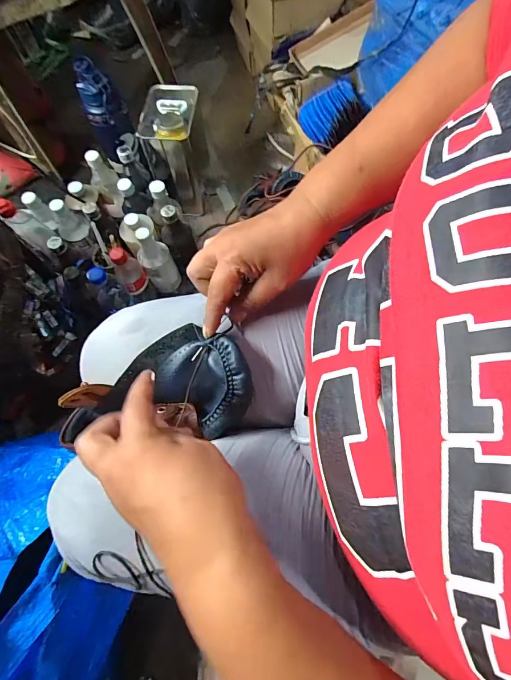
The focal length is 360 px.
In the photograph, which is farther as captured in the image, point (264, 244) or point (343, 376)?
point (264, 244)

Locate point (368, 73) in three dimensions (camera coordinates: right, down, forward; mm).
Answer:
(206, -485, 650)

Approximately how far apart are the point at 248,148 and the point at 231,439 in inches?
38.19

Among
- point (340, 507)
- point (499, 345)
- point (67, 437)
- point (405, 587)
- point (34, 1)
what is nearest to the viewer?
point (499, 345)

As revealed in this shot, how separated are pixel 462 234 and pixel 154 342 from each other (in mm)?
261

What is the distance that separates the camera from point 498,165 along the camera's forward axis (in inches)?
5.45

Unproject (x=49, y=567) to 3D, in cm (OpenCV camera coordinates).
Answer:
(-21.7, 24.1, 37.8)

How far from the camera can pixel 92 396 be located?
0.327m

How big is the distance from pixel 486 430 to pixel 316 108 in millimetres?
776

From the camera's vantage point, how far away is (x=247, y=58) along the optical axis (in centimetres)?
104.9

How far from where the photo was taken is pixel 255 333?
1.087ft

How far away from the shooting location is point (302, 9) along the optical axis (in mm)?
835

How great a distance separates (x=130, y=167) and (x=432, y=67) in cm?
69.5

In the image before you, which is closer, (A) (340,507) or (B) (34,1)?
(A) (340,507)

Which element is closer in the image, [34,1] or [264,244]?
[264,244]

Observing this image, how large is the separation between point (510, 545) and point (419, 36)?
713 mm

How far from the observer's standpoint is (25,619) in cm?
37.5

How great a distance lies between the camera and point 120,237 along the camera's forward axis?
0.750 m

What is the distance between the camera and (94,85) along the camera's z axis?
70.8 centimetres

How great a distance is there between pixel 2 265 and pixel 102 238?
0.753ft

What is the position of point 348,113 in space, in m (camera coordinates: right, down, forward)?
(0.177, -0.433, 0.682)

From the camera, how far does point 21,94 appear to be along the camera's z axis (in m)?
1.017

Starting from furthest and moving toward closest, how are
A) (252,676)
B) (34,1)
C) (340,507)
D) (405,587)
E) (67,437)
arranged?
(34,1) → (67,437) → (340,507) → (405,587) → (252,676)
